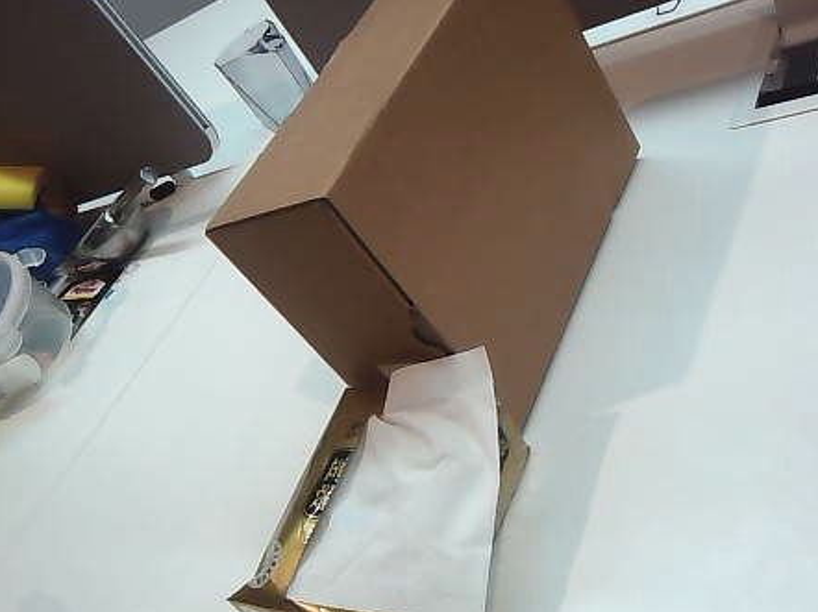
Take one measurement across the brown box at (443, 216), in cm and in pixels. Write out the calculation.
Real size ≈ 24.6 cm
Opposite edges: (334, 367), (580, 29)
Size in pixels = sqrt((580 - 334)^2 + (367 - 29)^2) = 418 px
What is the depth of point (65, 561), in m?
0.62
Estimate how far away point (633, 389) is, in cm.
42.4
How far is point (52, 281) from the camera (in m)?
0.99
